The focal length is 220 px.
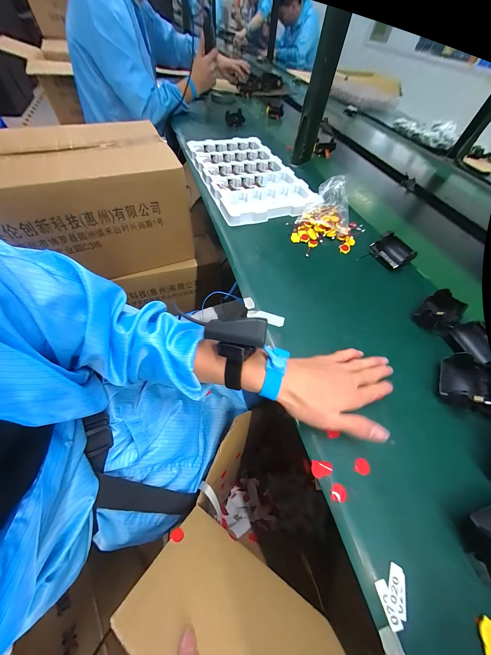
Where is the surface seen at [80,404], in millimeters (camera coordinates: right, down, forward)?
(-169, 79, 221)

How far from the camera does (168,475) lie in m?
0.33

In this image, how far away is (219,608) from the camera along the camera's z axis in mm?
234

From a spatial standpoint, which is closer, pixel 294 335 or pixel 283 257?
pixel 294 335

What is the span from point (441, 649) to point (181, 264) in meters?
0.80

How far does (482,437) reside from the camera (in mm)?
273

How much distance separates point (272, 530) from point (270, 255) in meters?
0.66

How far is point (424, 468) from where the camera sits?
0.25 metres

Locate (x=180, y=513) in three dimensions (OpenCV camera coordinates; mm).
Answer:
(-100, 286, 334)

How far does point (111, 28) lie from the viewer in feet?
2.42

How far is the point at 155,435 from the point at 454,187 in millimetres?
1239

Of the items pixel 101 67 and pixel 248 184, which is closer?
pixel 248 184

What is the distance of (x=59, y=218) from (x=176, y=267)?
0.963 ft

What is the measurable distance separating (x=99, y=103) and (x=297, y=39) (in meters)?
1.14

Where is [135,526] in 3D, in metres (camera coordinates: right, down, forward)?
(-0.153, 0.276, 0.300)

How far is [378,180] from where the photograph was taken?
2.330 feet

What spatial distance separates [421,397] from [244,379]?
0.25 metres

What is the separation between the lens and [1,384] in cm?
16.1

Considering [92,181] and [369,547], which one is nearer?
[369,547]

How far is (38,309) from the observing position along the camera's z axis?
7.59 inches

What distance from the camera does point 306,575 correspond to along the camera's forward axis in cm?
36.9

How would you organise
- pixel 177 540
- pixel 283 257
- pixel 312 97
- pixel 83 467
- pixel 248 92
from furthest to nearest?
pixel 248 92
pixel 312 97
pixel 283 257
pixel 177 540
pixel 83 467

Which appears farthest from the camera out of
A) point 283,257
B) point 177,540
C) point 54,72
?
point 54,72
